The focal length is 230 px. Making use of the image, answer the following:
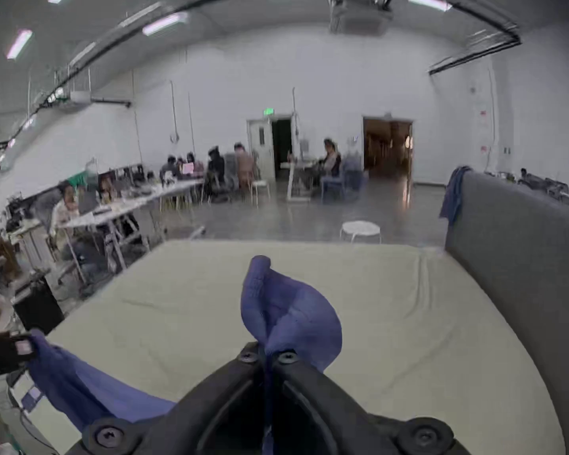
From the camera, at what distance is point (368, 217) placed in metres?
3.682

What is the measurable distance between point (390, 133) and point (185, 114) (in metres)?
6.783

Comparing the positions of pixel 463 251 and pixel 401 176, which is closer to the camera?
pixel 463 251

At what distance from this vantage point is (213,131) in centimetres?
686.9

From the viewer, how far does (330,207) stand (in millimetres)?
4243

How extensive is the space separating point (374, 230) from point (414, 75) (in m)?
6.900

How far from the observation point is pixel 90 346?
1.853 ft

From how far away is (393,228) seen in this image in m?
3.165

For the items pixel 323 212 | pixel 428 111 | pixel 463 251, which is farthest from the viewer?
pixel 428 111

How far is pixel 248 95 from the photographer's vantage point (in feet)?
20.749

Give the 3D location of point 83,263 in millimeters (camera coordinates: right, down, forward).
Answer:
(-2511, 405, 2050)

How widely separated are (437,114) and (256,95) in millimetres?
5769

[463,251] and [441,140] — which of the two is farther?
[441,140]

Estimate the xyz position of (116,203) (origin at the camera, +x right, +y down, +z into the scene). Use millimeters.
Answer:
(-1780, -294, 1960)

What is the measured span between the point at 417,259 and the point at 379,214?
288.2 centimetres

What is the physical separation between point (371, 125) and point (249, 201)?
182.10 inches

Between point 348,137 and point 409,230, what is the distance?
4.323 m

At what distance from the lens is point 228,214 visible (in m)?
4.096

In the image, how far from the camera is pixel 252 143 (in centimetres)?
690.7

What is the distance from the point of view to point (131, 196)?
7.245 feet

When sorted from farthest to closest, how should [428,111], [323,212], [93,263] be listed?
1. [428,111]
2. [323,212]
3. [93,263]

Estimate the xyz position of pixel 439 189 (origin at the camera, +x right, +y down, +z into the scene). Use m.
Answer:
(5.092, -1.333, 6.268)

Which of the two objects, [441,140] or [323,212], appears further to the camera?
[441,140]
